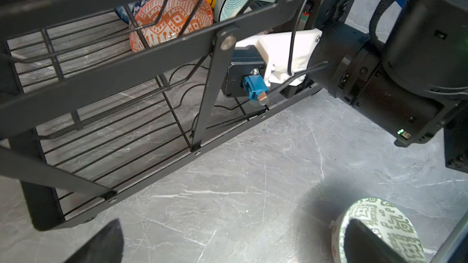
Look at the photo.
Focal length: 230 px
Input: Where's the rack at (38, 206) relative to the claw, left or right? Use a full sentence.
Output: From the hand's current position, the rack at (38, 206) is to the left.
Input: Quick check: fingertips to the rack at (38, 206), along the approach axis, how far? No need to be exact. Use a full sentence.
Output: Measured along the approach axis, the fingertips are short of the rack at (38, 206) by 0.09 m.
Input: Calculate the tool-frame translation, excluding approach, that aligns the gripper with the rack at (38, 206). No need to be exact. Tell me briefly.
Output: Move the gripper 0.18 m left and 0.09 m down.
